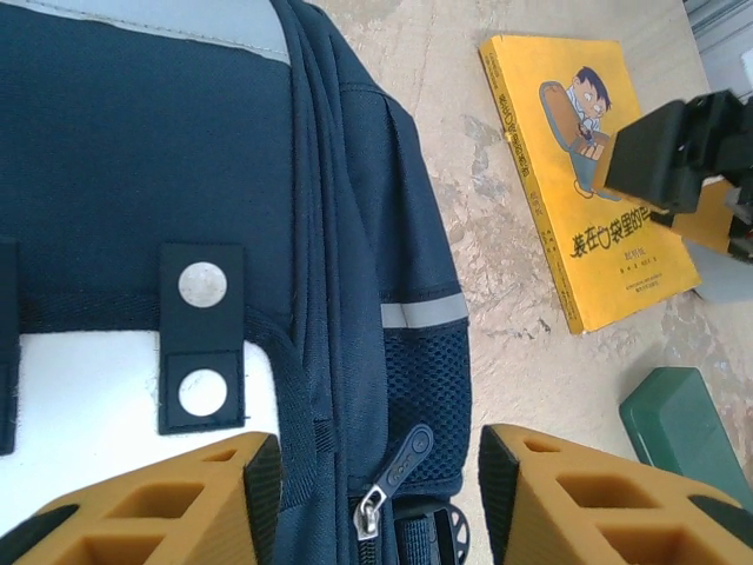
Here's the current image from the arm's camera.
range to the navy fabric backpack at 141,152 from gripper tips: 108mm
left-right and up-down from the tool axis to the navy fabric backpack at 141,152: left 70mm and up 46mm
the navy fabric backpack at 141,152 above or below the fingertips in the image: above
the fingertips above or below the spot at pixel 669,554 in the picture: above
